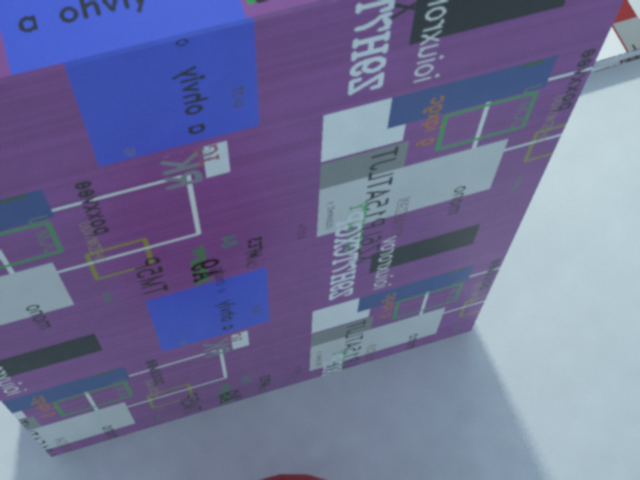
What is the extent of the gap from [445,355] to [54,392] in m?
0.20

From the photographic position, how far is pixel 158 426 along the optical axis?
488 mm

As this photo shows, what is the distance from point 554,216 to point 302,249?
0.740 feet

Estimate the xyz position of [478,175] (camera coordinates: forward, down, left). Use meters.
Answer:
(0.350, -0.022, -0.054)

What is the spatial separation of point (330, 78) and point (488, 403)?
0.27 metres

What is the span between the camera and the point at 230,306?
0.38 meters

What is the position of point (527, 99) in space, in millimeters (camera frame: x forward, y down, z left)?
(312, -43, -63)

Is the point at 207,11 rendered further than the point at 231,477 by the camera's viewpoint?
No

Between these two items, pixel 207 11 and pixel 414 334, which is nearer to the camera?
pixel 207 11

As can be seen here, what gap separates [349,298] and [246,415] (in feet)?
0.35

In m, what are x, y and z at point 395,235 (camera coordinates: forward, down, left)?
(0.373, -0.002, -0.027)

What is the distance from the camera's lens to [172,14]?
0.23 metres

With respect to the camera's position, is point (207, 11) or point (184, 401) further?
point (184, 401)

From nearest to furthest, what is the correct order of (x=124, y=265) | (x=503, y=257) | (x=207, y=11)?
1. (x=207, y=11)
2. (x=124, y=265)
3. (x=503, y=257)

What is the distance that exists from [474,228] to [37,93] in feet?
0.66

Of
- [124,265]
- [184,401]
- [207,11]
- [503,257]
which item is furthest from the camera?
[184,401]

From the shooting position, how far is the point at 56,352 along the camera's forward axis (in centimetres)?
37.1

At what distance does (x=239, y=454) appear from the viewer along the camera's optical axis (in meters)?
0.48

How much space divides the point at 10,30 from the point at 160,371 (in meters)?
0.22

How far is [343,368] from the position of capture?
0.50m

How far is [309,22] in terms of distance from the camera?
0.795 ft

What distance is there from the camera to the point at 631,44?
57.6 centimetres

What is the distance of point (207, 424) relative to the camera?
19.27 inches
